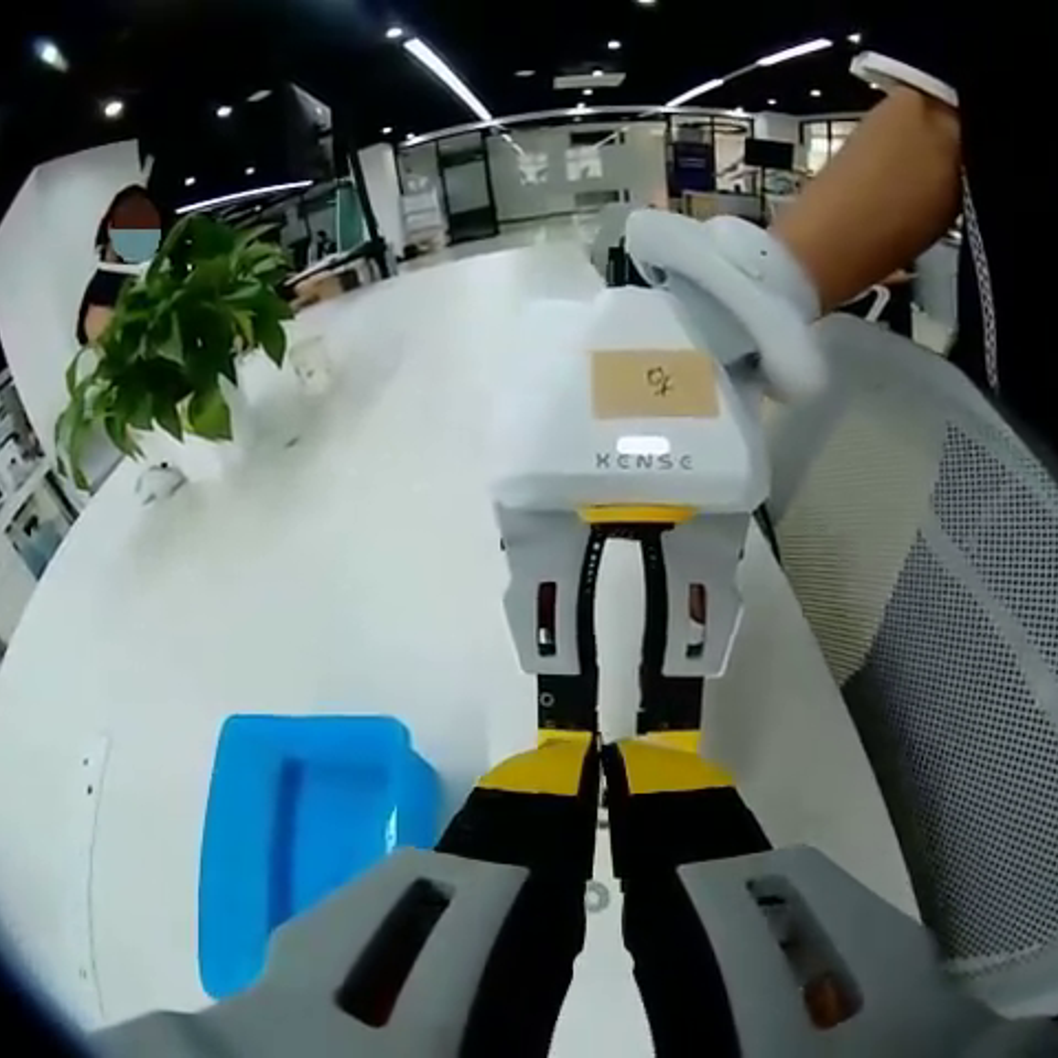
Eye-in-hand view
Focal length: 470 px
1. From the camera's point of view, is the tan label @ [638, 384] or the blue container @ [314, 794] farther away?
the blue container
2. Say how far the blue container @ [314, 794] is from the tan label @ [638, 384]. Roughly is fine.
27 cm
